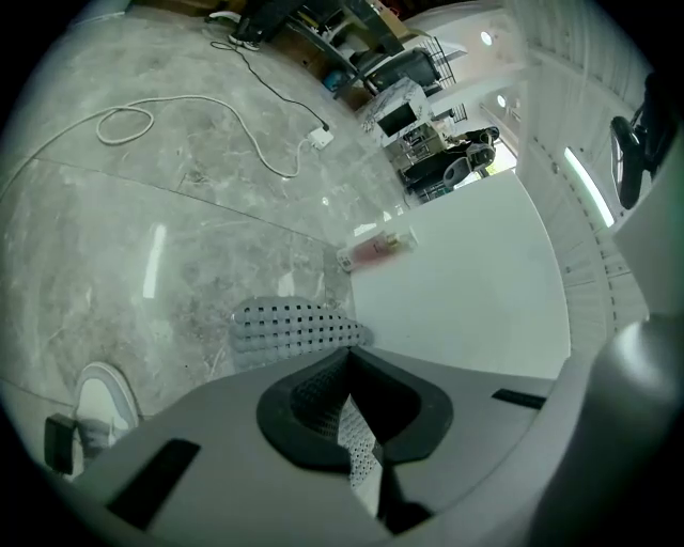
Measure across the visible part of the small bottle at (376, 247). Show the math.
Physical span ~ 24.3 cm
Opposite edges: (338, 263), (413, 233)
Apparent span = sqrt((413 - 338)**2 + (263 - 233)**2) = 81 px
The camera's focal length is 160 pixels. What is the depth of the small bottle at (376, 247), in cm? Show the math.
Depth = focal length * physical span / apparent span = 160 * 24.3 / 81 = 48.0 cm
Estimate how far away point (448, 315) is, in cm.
34.7
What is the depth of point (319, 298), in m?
0.434
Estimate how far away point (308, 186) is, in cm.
52.2
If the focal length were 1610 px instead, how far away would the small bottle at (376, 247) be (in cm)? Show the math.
Depth = focal length * physical span / apparent span = 1610 * 24.3 / 81 = 483.0 cm
